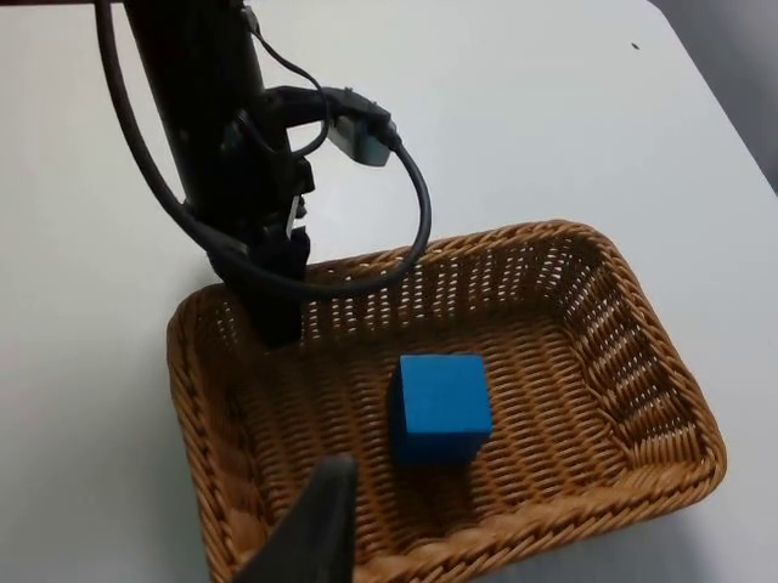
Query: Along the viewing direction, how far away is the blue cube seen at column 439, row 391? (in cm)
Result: 42.9 centimetres
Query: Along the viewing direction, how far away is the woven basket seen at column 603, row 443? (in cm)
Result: 49.2 centimetres
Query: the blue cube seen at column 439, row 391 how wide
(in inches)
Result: 2.4 inches
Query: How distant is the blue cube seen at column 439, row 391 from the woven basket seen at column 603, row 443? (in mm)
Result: 135 millimetres
